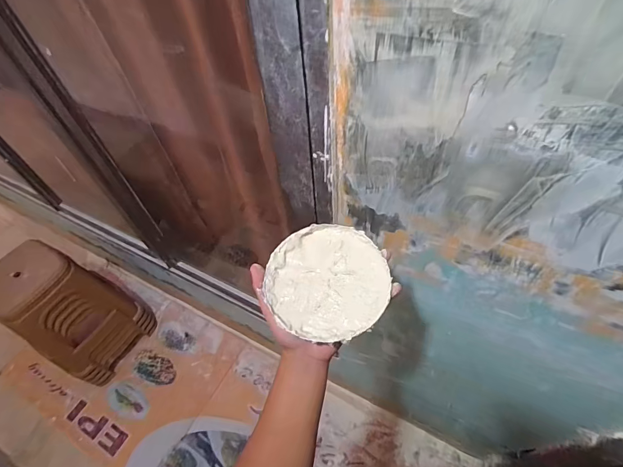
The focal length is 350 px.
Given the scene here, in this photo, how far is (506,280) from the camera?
0.50 meters

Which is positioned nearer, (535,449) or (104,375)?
(535,449)

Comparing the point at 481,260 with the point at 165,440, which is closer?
the point at 481,260

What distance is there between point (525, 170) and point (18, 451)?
6.217ft

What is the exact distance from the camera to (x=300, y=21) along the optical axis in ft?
1.21

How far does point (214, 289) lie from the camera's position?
138.1cm

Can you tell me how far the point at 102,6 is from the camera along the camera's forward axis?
84.4cm

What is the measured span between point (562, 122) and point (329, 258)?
0.897ft

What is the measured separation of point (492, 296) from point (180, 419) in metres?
1.34

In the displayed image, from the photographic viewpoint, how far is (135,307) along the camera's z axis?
1484 millimetres

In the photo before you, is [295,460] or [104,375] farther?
[104,375]

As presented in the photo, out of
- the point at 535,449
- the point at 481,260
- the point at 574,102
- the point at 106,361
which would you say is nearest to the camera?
the point at 574,102

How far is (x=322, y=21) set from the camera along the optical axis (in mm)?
353

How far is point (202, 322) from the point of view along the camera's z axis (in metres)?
1.64

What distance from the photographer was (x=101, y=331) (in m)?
1.37

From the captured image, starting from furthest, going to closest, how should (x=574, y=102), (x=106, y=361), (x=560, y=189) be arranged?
(x=106, y=361)
(x=560, y=189)
(x=574, y=102)

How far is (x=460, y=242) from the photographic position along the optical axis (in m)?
0.49

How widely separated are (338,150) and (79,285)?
1221 mm

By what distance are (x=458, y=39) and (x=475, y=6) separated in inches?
1.07

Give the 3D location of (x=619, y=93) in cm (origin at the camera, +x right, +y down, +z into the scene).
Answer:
(24.4, -11.1, 28.1)

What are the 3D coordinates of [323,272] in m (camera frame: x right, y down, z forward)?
(0.015, 0.050, 0.440)

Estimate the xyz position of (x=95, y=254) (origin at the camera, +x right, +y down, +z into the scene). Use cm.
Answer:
(-111.4, 10.8, 177.5)

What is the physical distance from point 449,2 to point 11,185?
267.2cm
